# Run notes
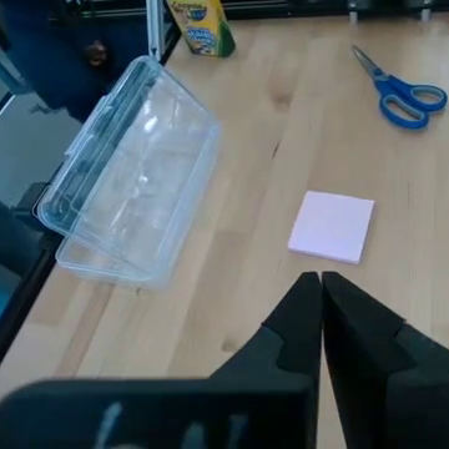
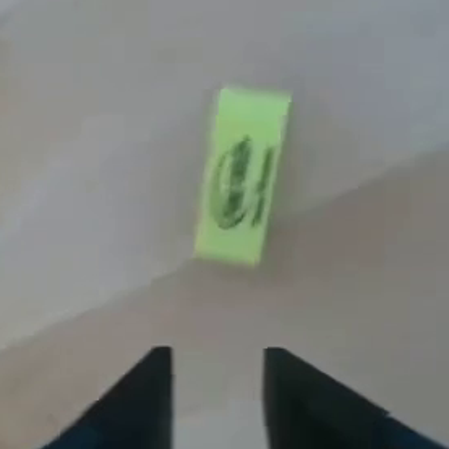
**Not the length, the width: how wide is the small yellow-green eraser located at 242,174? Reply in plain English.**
2.2cm or so.

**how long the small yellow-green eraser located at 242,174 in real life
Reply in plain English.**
Roughly 5.3cm at its longest.

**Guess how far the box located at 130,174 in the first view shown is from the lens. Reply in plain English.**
About 41.1cm.

